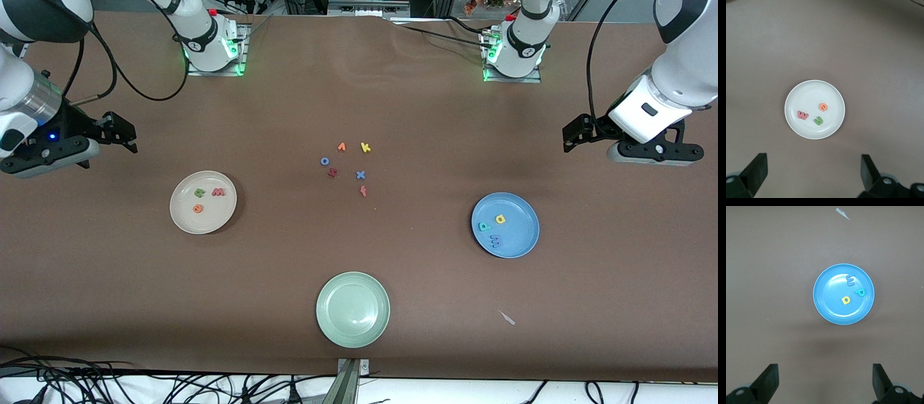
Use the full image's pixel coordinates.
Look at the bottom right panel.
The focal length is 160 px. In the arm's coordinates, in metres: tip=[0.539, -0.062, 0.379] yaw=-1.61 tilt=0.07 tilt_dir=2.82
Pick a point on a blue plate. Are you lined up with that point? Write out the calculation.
Blue plate: at (830, 294)
Going straight down, the gripper lands at: (835, 307)
Error right in the image ≈ -0.014 m
Error up in the image ≈ 0.043 m
Image right, in the arm's axes = (cos(yaw), sin(yaw)) = (cos(-1.61), sin(-1.61)) = (-0.039, -0.999)
Image up, in the arm's axes = (-sin(yaw), cos(yaw)) = (0.999, -0.039)
Move = error right × image right + error up × image up = -0.014 × (-0.039, -0.999) + 0.043 × (0.999, -0.039) = (0.044, 0.012) m
Goal = tip + move = (0.539, -0.062) + (0.044, 0.012) = (0.583, -0.050) m
Length of the move = √(0.044² + 0.012²) = 0.046 m
Lined up (within 0.02 m)? 0.046 ≥ 0.02, so no
